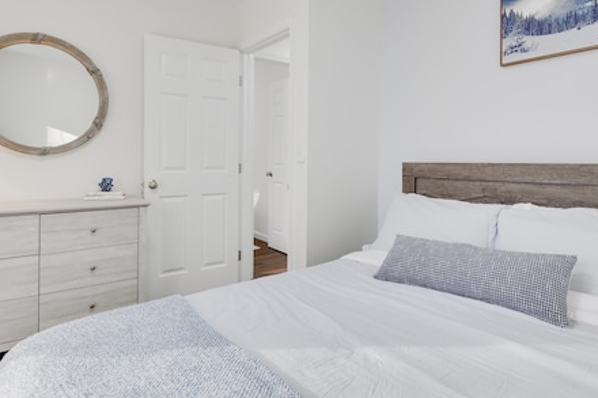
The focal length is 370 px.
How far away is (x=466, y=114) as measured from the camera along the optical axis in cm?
227

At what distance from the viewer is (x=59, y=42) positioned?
2.49 meters

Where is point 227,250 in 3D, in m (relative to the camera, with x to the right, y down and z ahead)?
(-0.61, 0.43, 3.26)

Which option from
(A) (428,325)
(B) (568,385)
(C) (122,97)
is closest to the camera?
(B) (568,385)

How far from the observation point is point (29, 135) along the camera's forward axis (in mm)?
2477

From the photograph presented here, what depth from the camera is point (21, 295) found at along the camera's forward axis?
2.18 metres

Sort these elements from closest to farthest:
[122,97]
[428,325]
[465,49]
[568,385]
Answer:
[568,385] < [428,325] < [465,49] < [122,97]

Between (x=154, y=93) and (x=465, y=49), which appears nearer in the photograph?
(x=465, y=49)

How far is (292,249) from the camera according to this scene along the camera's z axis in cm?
263

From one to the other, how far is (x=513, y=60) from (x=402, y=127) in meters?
0.83

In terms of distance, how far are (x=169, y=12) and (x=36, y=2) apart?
884 millimetres

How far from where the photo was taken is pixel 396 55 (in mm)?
2680

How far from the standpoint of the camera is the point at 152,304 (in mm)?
1436

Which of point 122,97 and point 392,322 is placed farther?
point 122,97

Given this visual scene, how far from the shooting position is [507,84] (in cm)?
206

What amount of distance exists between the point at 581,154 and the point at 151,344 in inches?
80.4

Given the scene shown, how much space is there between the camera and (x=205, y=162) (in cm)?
309

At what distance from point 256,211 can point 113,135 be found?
2634 millimetres

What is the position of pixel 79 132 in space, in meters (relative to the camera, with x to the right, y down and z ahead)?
(-1.55, -0.48, 2.64)

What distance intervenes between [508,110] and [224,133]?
2.12 m

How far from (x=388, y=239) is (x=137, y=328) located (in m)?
1.34

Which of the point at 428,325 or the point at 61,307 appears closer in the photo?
the point at 428,325

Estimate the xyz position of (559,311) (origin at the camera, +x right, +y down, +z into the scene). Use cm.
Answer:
(88, 38, 128)
